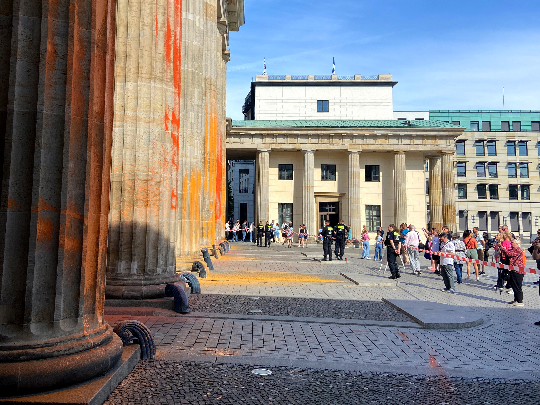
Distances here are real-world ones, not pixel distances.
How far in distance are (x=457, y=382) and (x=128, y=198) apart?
5.99 meters

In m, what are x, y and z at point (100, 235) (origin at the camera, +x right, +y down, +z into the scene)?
(-1.76, 0.35, 4.26)

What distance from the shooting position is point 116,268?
24.8 feet

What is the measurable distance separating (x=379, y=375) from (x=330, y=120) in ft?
154

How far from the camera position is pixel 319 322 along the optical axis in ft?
24.4

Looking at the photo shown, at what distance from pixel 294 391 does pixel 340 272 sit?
1140cm

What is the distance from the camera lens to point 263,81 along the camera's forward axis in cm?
5172

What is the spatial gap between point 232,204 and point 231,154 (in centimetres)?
1749

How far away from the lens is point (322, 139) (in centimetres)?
4069

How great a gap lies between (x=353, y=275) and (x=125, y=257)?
8900mm

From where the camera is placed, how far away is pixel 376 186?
42.1m

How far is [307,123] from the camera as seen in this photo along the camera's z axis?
44.3 meters

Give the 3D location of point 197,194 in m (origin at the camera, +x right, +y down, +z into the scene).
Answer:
(-2.34, -0.26, 13.29)

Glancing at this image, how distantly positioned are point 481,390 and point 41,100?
5.51m

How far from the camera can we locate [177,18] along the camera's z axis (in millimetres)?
8404

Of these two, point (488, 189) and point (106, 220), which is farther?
point (488, 189)

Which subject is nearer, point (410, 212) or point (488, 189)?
point (410, 212)

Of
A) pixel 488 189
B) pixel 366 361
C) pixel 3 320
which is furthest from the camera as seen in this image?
pixel 488 189

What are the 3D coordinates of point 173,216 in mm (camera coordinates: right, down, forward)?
(-2043, 285, 8631)

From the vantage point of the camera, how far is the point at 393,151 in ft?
134

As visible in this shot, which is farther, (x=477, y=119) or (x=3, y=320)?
(x=477, y=119)

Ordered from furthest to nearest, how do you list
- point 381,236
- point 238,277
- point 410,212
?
point 410,212, point 381,236, point 238,277

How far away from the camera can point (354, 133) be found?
40509 mm
